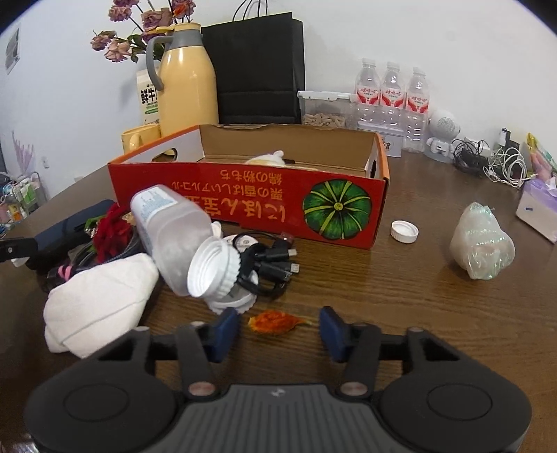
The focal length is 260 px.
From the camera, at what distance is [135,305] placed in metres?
0.160

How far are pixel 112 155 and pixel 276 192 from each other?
1.039 m

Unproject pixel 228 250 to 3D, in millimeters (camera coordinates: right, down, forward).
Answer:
(-30, -1, 154)

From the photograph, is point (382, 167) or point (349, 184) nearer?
point (349, 184)

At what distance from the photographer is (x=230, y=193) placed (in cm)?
23.7

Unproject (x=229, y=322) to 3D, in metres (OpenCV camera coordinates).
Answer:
(-0.022, 0.032, 0.111)

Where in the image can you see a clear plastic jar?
(174, 233)

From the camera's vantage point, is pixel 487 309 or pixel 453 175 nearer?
pixel 487 309

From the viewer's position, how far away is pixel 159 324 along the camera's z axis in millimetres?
165

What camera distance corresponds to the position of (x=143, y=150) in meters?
0.322

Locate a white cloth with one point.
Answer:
(97, 303)

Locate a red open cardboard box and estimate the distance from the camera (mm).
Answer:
(251,195), 231 mm

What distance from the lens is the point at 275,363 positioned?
14.4cm

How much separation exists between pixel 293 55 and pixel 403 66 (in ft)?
0.913

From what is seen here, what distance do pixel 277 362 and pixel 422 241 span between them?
0.195m

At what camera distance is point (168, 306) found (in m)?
0.180

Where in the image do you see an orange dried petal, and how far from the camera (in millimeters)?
(275, 321), 156 millimeters

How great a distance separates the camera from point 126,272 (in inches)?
6.90

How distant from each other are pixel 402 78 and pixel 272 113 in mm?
339

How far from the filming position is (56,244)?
20.8cm

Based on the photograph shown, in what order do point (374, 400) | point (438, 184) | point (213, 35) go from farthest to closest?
point (213, 35) → point (438, 184) → point (374, 400)
